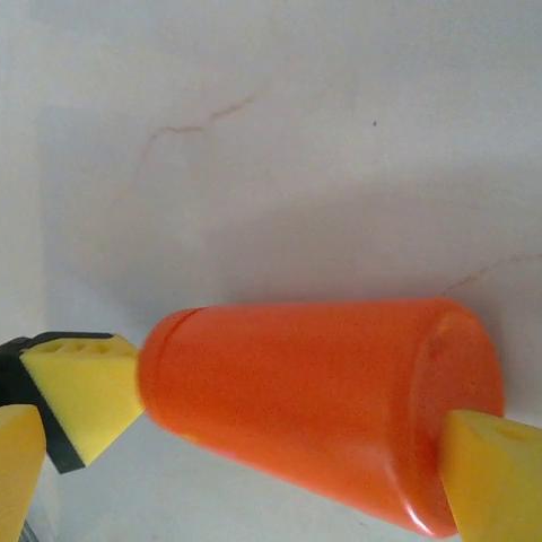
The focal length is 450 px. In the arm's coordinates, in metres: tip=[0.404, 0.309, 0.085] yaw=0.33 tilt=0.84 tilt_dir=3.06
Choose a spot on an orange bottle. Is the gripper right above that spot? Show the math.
Orange bottle: pixel (330, 395)
Spot straight below the gripper: (291, 403)
Error right in the picture ≈ 0.010 m
Error up in the picture ≈ 0.005 m
Picture right, in the arm's axes = (cos(yaw), sin(yaw)) = (cos(0.33), sin(0.33)) = (0.946, 0.324)
Picture up, in the arm's axes = (-sin(yaw), cos(yaw)) = (-0.324, 0.946)
Move = error right × picture right + error up × picture up = 0.010 × (0.946, 0.324) + 0.005 × (-0.324, 0.946) = (0.008, 0.008) m
Goal = tip + move = (0.404, 0.309) + (0.008, 0.008) = (0.412, 0.317) m
Distance to move = √(0.008² + 0.008²) = 0.011 m
Lined up (within 0.02 m)? 0.011 < 0.02, so yes
